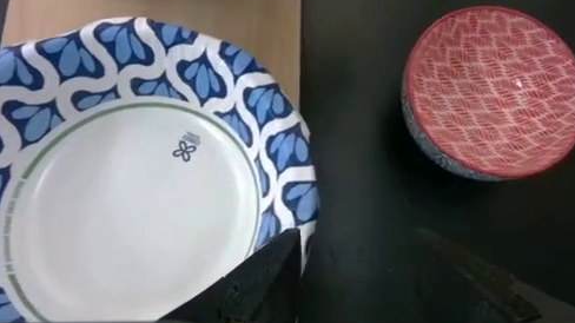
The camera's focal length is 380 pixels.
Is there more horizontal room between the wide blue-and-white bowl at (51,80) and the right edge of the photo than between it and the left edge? yes
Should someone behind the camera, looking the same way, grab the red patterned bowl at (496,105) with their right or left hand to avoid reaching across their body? right
